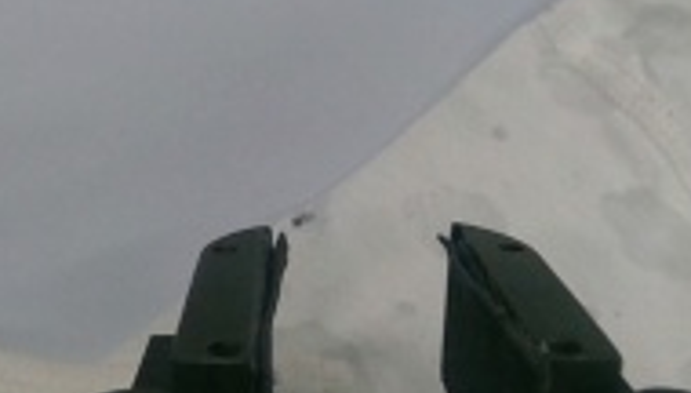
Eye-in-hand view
Need depth of the spot at (598, 1) from the camera.
(a) 376 millimeters
(b) 1570 millimeters
(c) 184 millimeters
(d) 769 millimeters
c

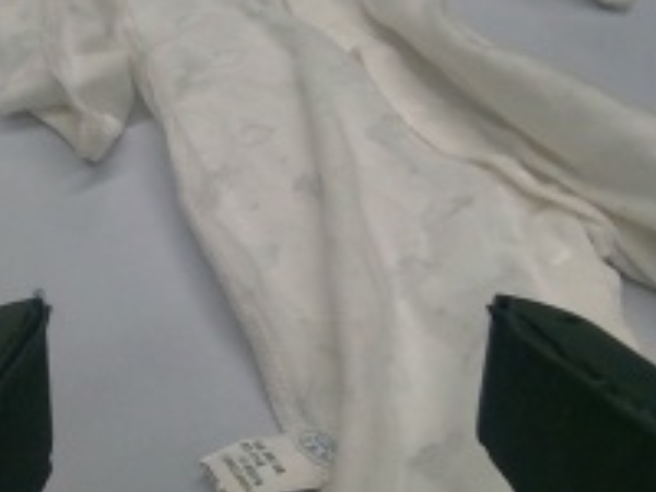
Need depth of the spot at (546, 362) from the camera.
(a) 50 millimeters
(b) 92 millimeters
b

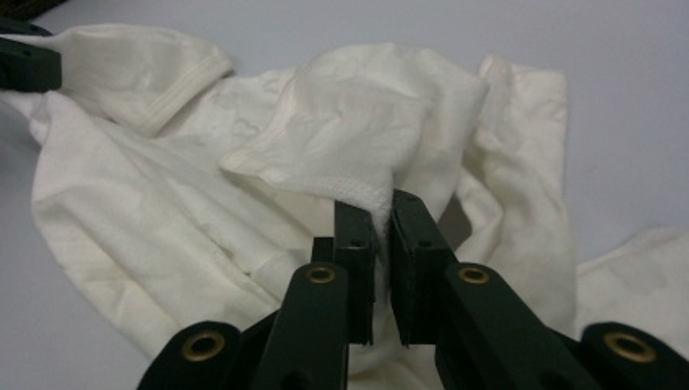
Need depth of the spot at (88, 285) from the camera.
(a) 58 millimeters
(b) 117 millimeters
b

